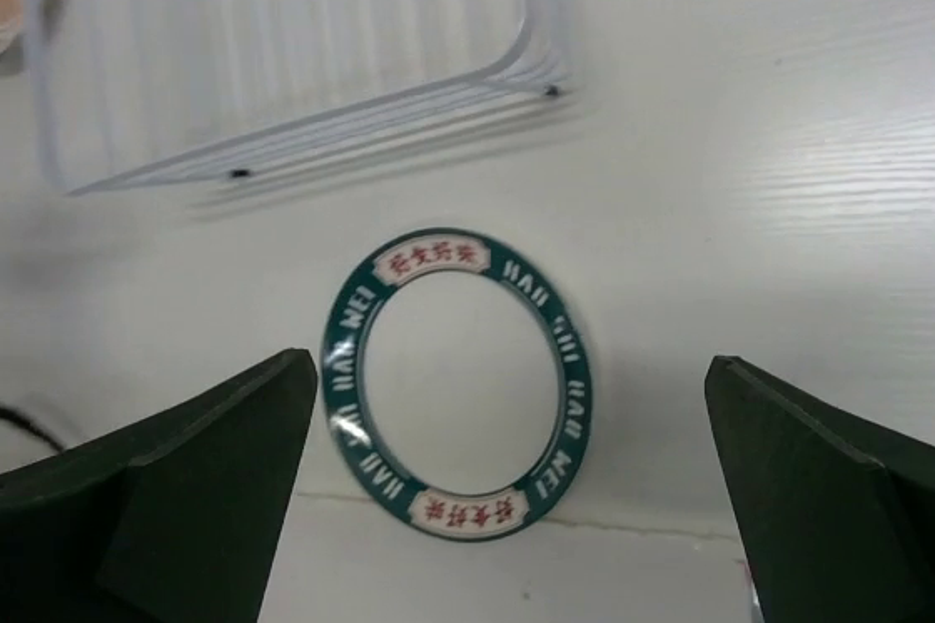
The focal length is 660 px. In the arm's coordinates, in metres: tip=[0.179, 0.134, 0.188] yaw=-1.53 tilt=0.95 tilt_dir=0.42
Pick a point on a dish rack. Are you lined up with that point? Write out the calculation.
Dish rack: at (249, 19)
Where the gripper would land if lowered straight down: (692, 318)
Error right in the image ~ -0.293 m
Error up in the image ~ 0.199 m
Image right, in the arm's axes = (cos(yaw), sin(yaw)) = (cos(-1.53), sin(-1.53)) = (0.041, -0.999)
Image up, in the arm's axes = (-sin(yaw), cos(yaw)) = (0.999, 0.041)
Move = error right * image right + error up * image up = -0.293 * (0.041, -0.999) + 0.199 * (0.999, 0.041) = (0.187, 0.301) m
Goal = tip + move = (0.179, 0.134) + (0.187, 0.301) = (0.366, 0.435) m
Distance to move = sqrt(0.187**2 + 0.301**2) = 0.354 m
Lined up (within 0.02 m)? 0.354 >= 0.02, so no
